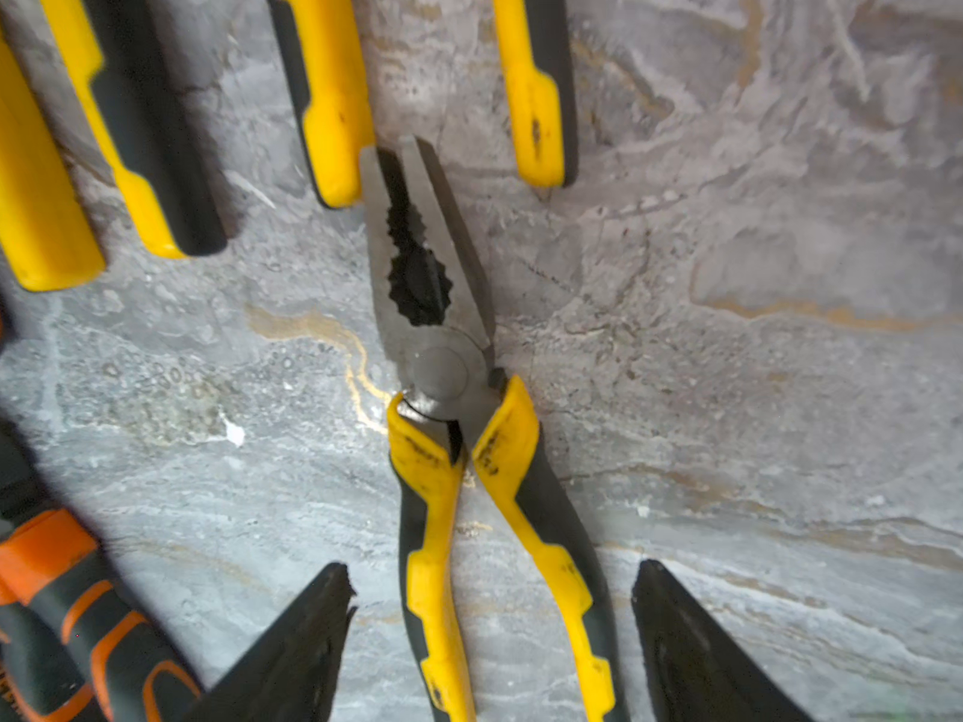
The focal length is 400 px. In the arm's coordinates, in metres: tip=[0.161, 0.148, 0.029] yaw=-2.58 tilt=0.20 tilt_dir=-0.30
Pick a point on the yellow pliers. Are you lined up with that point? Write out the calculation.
Yellow pliers: pixel (461, 414)
Going straight down, the gripper lands at: (511, 517)
Offset right in the image: about -0.009 m
Offset up in the image: about 0.038 m
Image right, in the arm's axes = (cos(yaw), sin(yaw)) = (cos(-2.58), sin(-2.58)) = (-0.846, -0.533)
Image up, in the arm's axes = (-sin(yaw), cos(yaw)) = (0.533, -0.846)
Move = offset right * image right + offset up * image up = -0.009 * (-0.846, -0.533) + 0.038 * (0.533, -0.846) = (0.028, -0.027) m
Goal = tip + move = (0.161, 0.148) + (0.028, -0.027) = (0.189, 0.121) m
Length of the move = sqrt(0.028^2 + (-0.027)^2) = 0.039 m
Lined up (within 0.02 m)? 0.039 >= 0.02, so no
